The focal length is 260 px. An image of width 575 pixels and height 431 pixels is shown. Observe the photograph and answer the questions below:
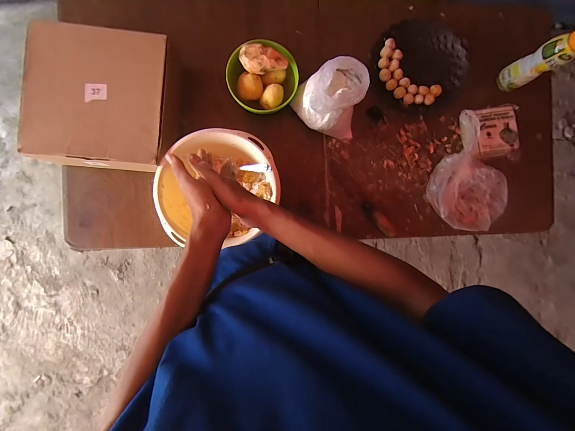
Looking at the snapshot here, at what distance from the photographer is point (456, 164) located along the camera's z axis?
622 millimetres

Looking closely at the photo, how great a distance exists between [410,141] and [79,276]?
1.60 meters

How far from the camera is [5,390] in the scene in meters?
1.27

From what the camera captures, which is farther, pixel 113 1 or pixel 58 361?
pixel 58 361

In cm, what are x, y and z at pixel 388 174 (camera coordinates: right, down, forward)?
(25.7, -10.5, 66.2)

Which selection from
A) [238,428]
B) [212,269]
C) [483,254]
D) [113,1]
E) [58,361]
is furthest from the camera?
[483,254]

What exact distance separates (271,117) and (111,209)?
440 millimetres

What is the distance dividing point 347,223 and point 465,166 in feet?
1.01

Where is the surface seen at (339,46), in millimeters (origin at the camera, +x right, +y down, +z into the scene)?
(130, -424, 650)

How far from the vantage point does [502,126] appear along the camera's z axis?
0.64 metres

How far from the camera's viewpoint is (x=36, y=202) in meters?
1.31

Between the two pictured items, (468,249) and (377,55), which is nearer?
(377,55)

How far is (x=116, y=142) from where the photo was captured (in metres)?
0.51

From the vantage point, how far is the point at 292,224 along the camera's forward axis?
1.185 feet

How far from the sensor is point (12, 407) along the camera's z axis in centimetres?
127.6

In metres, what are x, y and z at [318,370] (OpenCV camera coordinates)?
(0.023, 0.113, 0.189)

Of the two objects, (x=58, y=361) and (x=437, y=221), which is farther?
(x=58, y=361)

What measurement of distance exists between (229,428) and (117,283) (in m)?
1.45

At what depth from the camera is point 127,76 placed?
51.6cm

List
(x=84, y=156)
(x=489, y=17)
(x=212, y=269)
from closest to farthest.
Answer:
1. (x=212, y=269)
2. (x=84, y=156)
3. (x=489, y=17)

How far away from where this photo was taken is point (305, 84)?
567 millimetres

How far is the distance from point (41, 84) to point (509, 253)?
2.12m

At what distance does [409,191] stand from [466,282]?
1.15 meters
